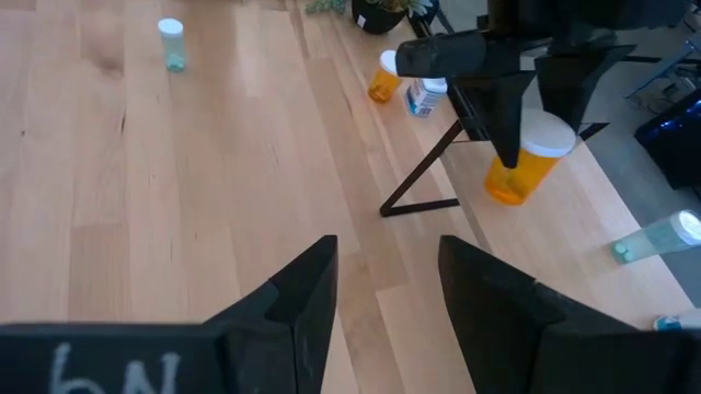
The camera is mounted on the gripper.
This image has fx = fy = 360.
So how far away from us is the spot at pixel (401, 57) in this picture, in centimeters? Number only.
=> 22.6
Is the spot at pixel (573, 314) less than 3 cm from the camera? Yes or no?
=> No
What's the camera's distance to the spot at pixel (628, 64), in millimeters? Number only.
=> 2981
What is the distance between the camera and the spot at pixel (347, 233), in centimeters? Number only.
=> 42.0
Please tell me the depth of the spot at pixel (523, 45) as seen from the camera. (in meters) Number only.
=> 0.223
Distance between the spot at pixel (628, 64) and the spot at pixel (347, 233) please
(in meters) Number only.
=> 3.680
